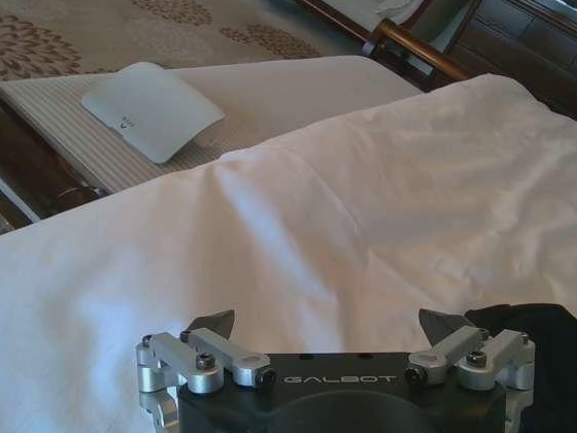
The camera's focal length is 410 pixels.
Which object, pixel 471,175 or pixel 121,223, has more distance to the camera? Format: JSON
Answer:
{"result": "pixel 471,175"}
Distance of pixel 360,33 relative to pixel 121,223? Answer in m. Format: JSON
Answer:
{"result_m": 2.94}
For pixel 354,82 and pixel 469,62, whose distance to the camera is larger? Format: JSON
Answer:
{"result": "pixel 469,62"}
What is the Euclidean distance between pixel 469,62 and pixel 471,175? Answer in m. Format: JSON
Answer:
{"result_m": 2.58}
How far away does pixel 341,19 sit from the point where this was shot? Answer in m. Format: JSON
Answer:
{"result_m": 2.89}
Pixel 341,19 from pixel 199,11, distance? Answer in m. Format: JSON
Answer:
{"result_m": 0.99}
